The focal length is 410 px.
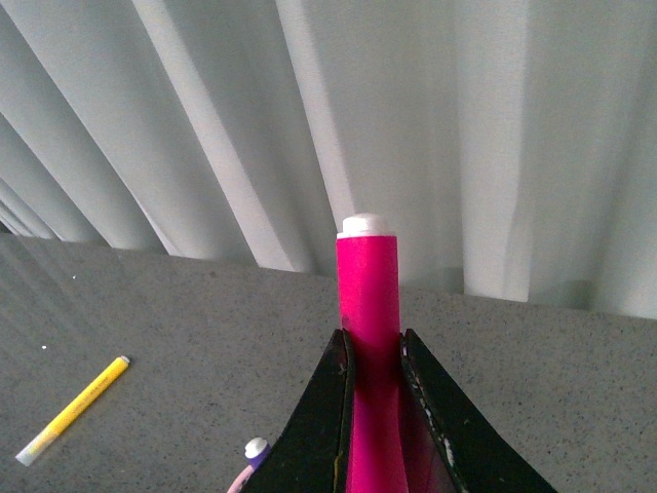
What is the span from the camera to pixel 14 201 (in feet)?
2.40

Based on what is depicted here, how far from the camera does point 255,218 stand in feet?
1.68

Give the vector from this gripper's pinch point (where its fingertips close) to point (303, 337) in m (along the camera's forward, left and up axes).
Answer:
(0.366, 0.037, -0.075)

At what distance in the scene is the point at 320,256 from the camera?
1.874 ft

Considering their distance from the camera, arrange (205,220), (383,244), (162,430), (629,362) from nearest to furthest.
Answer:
(383,244) → (629,362) → (162,430) → (205,220)

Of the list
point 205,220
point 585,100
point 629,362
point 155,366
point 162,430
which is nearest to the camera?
point 585,100

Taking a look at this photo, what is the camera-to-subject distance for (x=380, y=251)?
0.10m

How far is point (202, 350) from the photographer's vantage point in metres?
0.49

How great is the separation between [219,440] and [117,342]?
22.8cm

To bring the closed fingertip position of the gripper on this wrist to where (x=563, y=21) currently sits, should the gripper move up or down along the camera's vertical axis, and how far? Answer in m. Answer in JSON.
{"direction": "up", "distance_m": 0.174}

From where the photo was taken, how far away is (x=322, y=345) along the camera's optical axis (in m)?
0.45

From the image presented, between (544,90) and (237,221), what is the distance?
15.00 inches

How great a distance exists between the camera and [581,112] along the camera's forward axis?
32.3 centimetres

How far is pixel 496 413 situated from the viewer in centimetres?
35.1

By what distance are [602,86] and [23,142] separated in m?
0.73

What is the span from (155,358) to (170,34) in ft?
1.17

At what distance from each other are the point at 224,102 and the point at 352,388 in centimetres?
39.0

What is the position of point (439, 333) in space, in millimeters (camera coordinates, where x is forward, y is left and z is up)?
(427, -116, -85)

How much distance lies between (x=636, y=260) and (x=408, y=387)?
0.39 m

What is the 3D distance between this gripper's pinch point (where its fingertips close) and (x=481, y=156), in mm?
285

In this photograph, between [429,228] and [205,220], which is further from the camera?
[205,220]

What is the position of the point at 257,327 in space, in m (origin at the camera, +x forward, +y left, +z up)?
(0.496, 0.087, -0.092)

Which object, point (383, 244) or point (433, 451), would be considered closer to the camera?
point (433, 451)

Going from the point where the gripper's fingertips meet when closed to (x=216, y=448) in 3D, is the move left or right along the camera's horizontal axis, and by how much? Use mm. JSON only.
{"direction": "left", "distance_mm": 115}

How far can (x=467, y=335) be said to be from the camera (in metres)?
0.42

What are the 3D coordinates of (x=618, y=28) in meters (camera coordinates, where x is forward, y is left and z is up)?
(0.282, -0.201, 0.155)

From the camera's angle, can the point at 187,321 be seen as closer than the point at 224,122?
No
